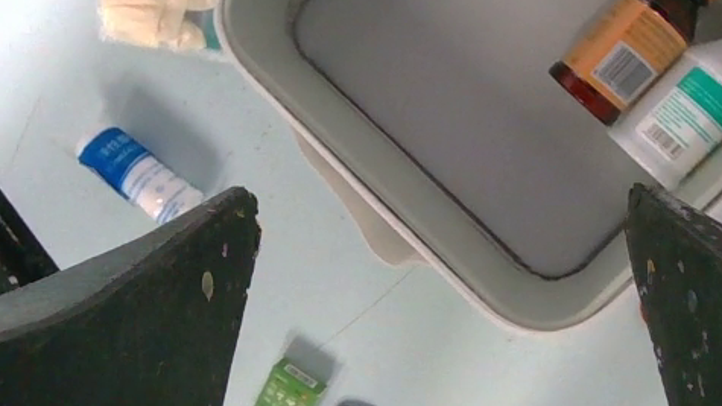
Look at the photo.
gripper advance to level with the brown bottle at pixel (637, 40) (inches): 6.2
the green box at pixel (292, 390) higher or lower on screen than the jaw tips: lower
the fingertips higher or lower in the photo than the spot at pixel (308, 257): higher
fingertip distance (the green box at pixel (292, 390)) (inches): 12.5
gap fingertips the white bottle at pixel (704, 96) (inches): 8.5
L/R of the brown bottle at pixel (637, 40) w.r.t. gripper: right
